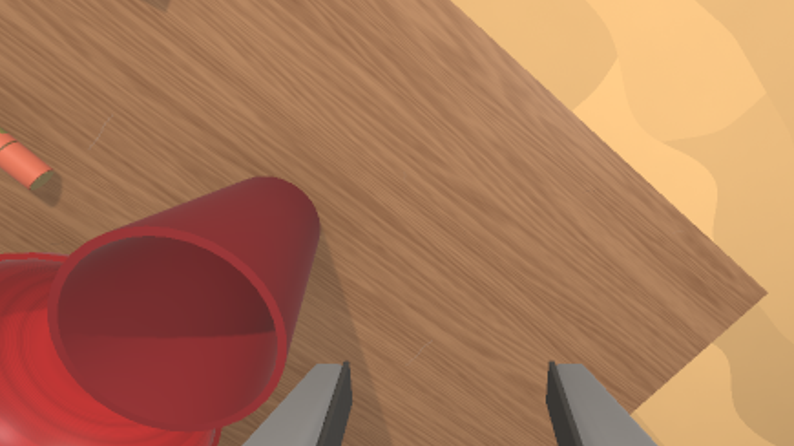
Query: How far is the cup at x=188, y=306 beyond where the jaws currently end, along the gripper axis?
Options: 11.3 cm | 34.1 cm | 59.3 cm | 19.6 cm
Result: 11.3 cm
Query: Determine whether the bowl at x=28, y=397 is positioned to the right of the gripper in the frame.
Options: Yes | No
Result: No
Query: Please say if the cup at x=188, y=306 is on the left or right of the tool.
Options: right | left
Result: left
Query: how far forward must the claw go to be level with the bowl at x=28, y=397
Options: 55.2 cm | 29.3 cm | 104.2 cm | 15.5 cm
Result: 15.5 cm
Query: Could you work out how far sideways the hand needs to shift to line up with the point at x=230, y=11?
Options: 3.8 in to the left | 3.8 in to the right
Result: 3.8 in to the left
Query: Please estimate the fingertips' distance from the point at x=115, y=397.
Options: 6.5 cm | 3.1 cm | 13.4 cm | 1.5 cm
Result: 13.4 cm
